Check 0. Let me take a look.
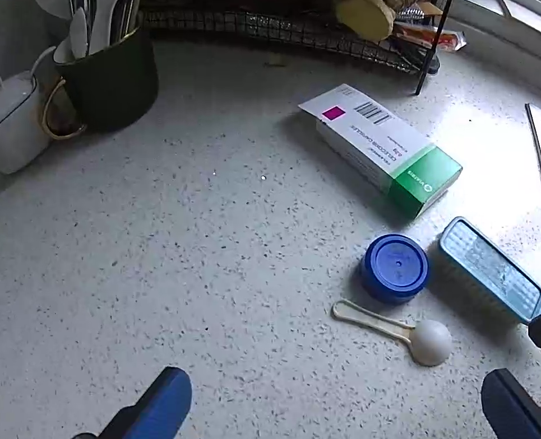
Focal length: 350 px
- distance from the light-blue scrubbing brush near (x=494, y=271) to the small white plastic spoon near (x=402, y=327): 7.7cm.
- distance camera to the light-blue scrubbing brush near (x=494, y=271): 19.4cm.
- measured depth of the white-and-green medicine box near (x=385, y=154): 24.2cm.
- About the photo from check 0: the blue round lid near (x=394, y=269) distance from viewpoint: 20.4cm.
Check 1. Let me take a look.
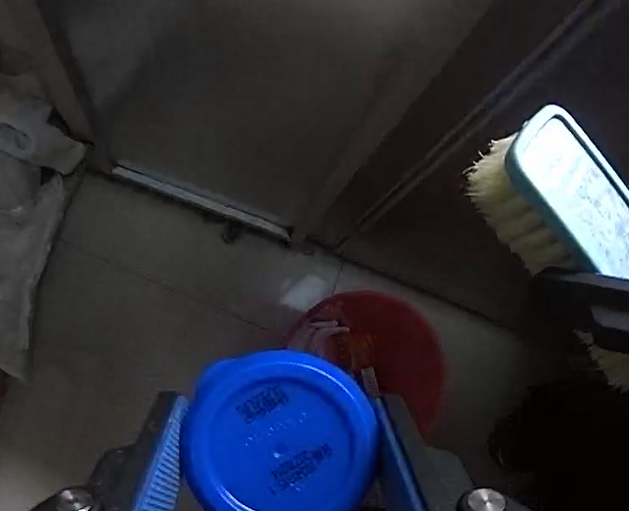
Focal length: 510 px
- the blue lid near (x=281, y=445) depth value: 10.1cm.
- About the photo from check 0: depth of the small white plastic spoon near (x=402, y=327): 20.1cm.
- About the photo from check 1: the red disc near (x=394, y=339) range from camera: 68.9cm.
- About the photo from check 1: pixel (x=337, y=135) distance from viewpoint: 47.2cm.
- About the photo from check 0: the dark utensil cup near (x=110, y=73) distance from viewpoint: 24.8cm.
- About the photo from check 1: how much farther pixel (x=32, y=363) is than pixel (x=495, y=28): 46.5cm.
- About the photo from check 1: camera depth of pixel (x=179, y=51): 41.2cm.
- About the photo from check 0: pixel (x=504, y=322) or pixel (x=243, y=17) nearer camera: Pixel (x=504, y=322).
